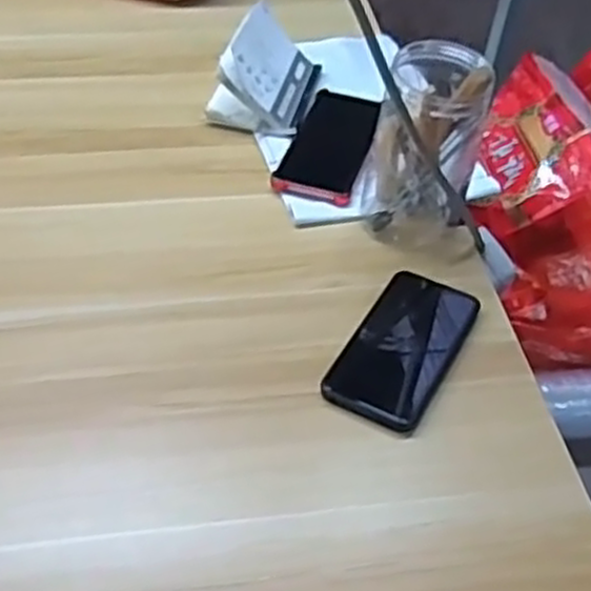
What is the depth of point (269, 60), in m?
0.786
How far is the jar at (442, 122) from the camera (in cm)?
66.9
